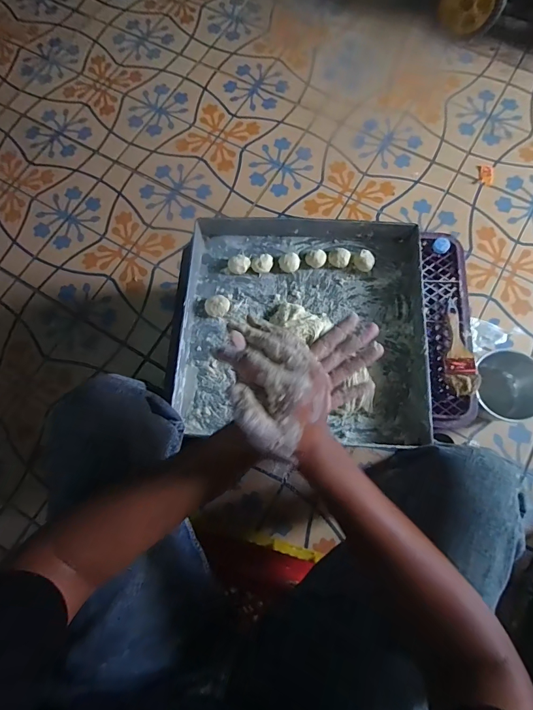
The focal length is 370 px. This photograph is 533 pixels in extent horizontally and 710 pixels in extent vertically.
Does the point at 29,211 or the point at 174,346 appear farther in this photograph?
the point at 29,211

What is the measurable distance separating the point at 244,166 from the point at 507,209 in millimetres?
833

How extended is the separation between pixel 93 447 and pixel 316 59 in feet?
5.066

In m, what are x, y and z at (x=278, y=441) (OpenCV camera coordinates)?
(0.011, 0.076, 0.325)

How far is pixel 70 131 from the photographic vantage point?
1.278 m

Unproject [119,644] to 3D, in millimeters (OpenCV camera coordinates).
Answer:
(-169, 334, 423)

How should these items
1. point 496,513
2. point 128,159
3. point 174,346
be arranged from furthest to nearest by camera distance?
point 128,159
point 174,346
point 496,513

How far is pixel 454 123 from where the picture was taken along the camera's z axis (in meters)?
1.205

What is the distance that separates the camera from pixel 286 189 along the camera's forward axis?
3.859 feet

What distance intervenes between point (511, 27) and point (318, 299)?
4.715ft

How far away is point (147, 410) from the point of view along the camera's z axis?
49.6 cm

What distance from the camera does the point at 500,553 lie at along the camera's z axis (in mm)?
397

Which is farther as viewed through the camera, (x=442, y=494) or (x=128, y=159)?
(x=128, y=159)

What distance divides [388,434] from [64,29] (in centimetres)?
185.3

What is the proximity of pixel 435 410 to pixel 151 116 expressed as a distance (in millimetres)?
1314

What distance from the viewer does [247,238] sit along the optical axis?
2.644ft

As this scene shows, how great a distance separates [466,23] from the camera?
1235 mm

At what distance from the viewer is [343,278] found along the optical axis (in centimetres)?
77.7

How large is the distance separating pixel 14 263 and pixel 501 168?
156.7 centimetres

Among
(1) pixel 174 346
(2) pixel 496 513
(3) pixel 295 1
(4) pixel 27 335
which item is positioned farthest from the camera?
(3) pixel 295 1

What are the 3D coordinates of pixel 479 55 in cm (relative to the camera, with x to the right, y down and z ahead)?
(74.7, -105.3, 129.2)

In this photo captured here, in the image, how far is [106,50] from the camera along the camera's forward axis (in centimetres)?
136.4

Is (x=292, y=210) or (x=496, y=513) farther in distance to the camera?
(x=292, y=210)
